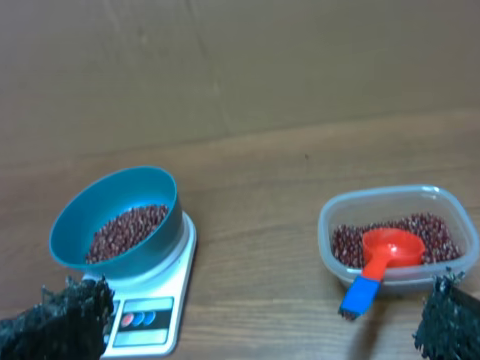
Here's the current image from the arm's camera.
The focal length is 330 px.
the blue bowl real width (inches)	6.5
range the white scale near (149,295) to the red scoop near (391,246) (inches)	11.7
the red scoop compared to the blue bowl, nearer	red scoop
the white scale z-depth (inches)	15.9
